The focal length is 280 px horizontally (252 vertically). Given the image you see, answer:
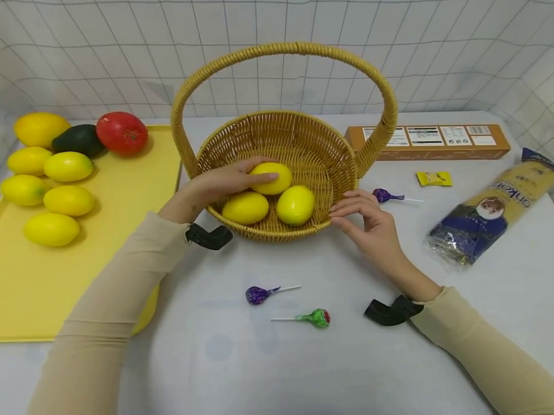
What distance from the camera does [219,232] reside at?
1.213ft

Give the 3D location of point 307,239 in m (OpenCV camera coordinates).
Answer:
(0.049, 0.057, 0.450)

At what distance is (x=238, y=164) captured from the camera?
15.57 inches

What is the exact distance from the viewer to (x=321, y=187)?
0.489 metres

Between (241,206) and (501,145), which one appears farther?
(501,145)

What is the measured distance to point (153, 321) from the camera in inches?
15.00

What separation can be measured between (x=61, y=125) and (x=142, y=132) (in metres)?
0.149

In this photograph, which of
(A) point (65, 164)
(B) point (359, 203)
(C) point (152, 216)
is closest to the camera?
(C) point (152, 216)

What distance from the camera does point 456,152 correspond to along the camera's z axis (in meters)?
0.516

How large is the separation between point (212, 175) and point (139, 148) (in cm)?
23.0

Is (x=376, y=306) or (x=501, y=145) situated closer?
(x=376, y=306)

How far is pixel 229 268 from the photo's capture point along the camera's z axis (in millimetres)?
422

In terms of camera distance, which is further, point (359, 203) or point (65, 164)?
point (65, 164)

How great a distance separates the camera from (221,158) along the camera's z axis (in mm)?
493

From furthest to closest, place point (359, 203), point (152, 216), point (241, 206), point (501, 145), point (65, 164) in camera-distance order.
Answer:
point (501, 145)
point (65, 164)
point (241, 206)
point (359, 203)
point (152, 216)

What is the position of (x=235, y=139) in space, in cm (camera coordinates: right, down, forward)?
(-7.4, -13.6, 49.5)

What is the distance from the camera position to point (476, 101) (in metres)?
0.592

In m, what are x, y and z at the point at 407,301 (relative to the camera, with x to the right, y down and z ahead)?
(0.172, 0.137, 0.369)

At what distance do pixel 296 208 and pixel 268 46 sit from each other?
0.242 metres

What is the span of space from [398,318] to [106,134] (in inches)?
21.83

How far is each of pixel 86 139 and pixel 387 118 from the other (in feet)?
1.646

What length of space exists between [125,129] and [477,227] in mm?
597

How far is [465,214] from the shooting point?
43.5 cm
